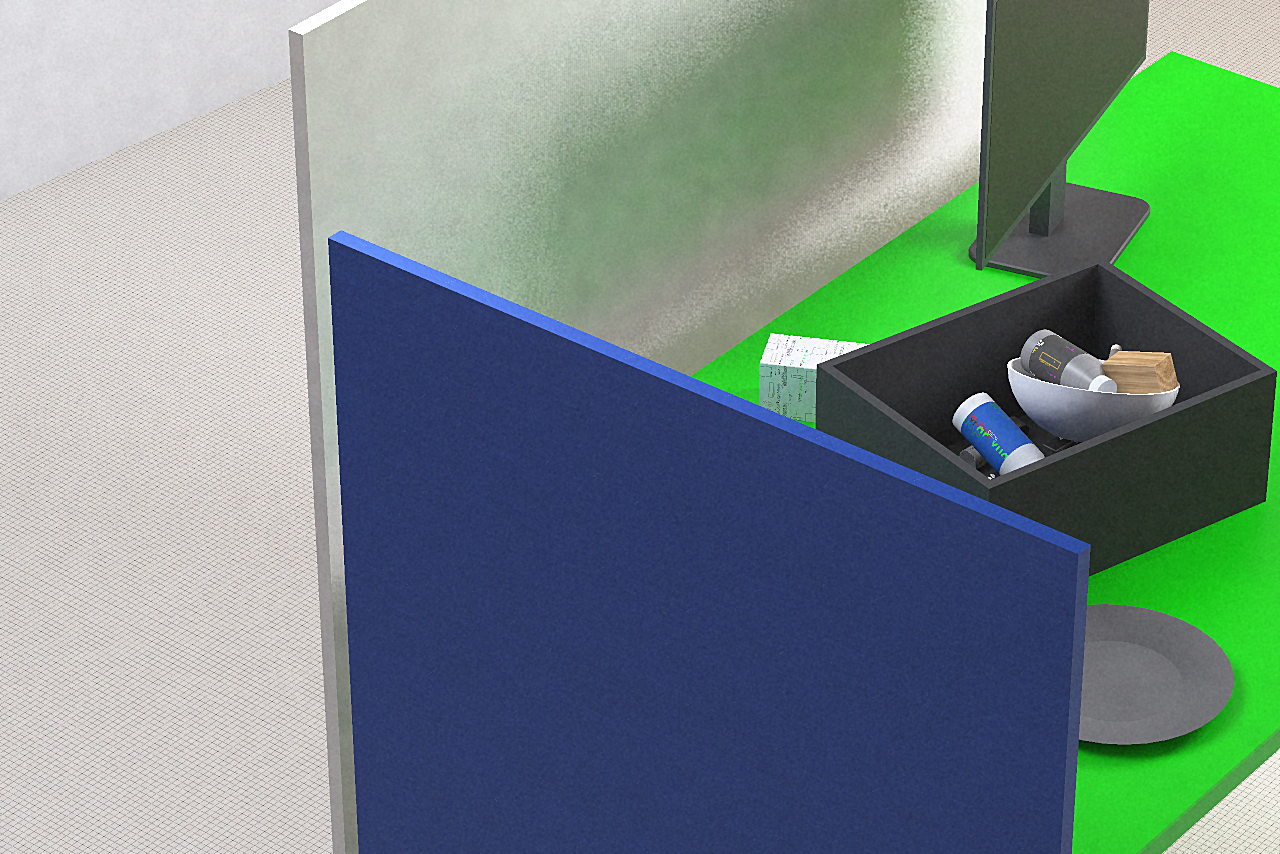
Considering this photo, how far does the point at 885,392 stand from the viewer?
487.3 centimetres

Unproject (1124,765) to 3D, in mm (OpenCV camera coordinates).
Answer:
(492, 344, 4478)

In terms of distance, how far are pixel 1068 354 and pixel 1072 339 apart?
0.184 m

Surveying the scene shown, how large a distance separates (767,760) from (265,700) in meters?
1.864

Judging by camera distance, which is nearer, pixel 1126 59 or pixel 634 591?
pixel 634 591

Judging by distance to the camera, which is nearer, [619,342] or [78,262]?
[619,342]

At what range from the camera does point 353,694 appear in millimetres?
4797

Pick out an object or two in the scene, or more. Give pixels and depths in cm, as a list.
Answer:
- plate (1148,676): 460.0 cm
- monitor (1043,125): 519.2 cm

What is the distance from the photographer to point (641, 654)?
4458mm

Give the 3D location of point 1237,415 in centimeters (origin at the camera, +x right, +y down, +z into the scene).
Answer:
(64.8, -1.2, 478.5)

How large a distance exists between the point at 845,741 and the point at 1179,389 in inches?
31.94

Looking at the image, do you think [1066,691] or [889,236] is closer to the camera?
[1066,691]

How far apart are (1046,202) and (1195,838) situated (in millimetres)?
1021

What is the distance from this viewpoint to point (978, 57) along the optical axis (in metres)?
5.654

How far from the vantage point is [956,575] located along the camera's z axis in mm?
4117

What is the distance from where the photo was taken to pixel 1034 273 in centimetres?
528.4

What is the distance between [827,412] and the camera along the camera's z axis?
4.819 meters

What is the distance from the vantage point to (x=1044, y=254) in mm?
5315
